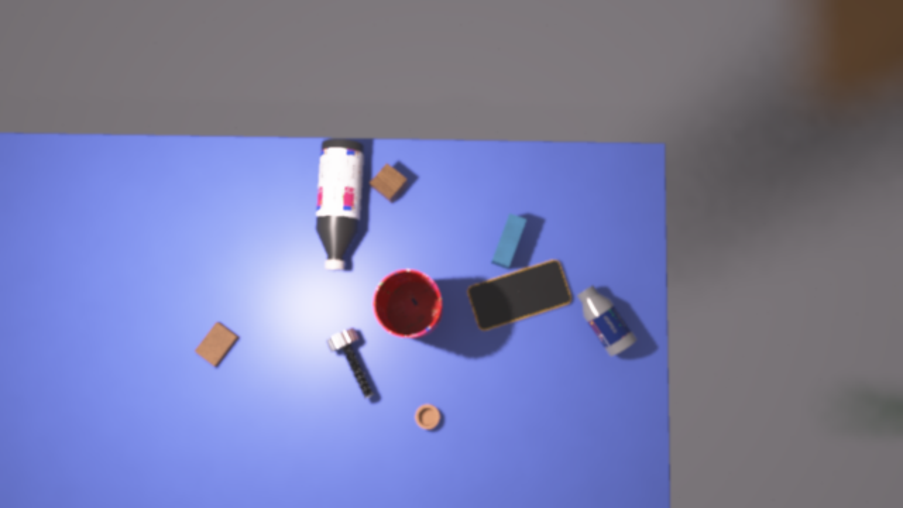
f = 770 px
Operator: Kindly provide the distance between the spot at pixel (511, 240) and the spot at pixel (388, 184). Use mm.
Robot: 210
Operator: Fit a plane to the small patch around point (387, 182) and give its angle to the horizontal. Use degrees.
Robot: 1
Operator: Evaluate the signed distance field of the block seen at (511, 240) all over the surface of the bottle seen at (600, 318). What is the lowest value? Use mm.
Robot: 114
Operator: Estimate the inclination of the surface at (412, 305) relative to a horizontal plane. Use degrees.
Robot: 0
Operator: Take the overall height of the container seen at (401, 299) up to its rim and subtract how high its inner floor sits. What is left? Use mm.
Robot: 156
